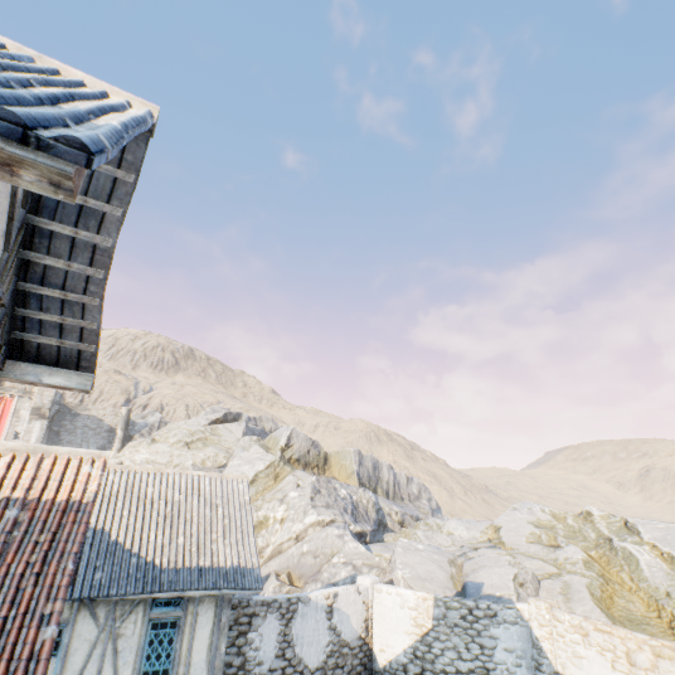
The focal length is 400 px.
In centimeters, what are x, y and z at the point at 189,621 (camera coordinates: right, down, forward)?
(-378, 727, 999)

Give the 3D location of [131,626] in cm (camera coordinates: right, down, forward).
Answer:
(-496, 698, 940)

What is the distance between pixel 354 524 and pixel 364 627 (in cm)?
1117

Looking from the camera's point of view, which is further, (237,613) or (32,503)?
(237,613)

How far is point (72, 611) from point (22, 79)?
10792mm

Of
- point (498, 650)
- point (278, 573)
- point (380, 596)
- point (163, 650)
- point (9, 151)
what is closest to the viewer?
point (9, 151)

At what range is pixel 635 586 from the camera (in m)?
14.7

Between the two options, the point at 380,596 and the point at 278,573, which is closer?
the point at 380,596

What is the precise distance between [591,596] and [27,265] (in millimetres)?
18980

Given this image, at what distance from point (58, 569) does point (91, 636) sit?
453 cm

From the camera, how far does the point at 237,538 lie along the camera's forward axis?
1175 cm

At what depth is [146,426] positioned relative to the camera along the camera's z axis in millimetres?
44338

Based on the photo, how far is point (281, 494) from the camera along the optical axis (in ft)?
102

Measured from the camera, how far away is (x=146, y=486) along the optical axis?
469 inches

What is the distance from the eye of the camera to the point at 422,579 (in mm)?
15985

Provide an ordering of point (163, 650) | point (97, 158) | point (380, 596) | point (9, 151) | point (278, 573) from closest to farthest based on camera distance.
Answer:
point (9, 151) → point (97, 158) → point (163, 650) → point (380, 596) → point (278, 573)

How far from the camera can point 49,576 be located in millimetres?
5965

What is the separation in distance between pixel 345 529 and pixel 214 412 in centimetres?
3489

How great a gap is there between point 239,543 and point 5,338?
893cm

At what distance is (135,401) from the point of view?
75789 mm

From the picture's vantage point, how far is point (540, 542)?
1950 cm

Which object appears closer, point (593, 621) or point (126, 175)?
point (126, 175)

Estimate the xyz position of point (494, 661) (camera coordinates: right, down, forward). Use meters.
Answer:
(4.91, 10.22, 12.36)
